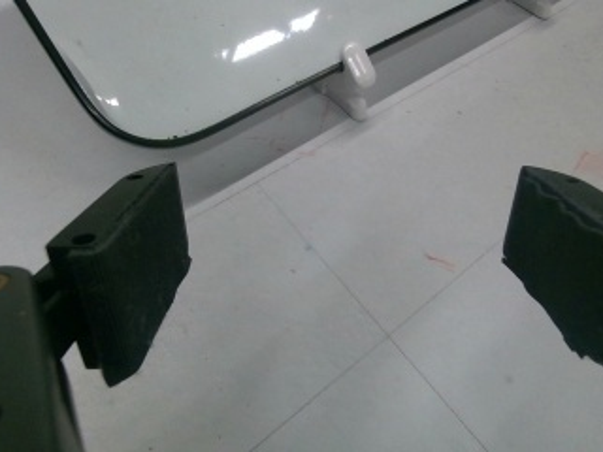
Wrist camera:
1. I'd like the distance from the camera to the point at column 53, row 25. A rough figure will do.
Approx. 151mm
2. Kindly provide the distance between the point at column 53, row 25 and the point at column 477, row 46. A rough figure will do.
Approx. 232mm
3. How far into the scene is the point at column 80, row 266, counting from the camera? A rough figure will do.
Approx. 68mm
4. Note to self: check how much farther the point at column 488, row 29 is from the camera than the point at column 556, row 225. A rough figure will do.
Approx. 185mm
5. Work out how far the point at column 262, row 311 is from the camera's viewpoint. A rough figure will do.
Approx. 164mm
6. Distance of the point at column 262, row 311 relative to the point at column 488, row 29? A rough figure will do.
Approx. 239mm
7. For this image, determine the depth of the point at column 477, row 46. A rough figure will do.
Approx. 256mm
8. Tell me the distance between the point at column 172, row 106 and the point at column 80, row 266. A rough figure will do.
Approx. 116mm
